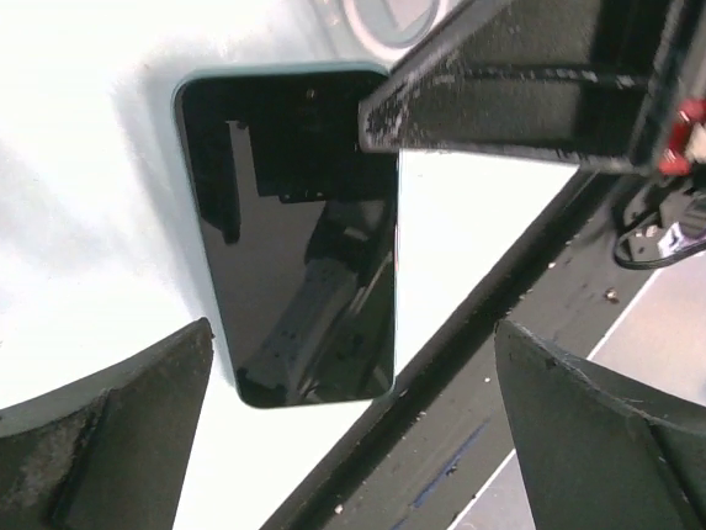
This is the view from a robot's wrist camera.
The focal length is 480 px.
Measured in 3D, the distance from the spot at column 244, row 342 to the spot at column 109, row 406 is 10.0 cm.
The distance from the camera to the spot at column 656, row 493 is 6.8 cm.
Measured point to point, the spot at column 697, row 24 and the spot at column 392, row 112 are 7.8 cm apart.
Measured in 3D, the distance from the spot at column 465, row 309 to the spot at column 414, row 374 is 5.1 cm.
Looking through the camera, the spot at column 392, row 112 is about 14.7 cm away.
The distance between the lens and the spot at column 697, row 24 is 11.3 cm.
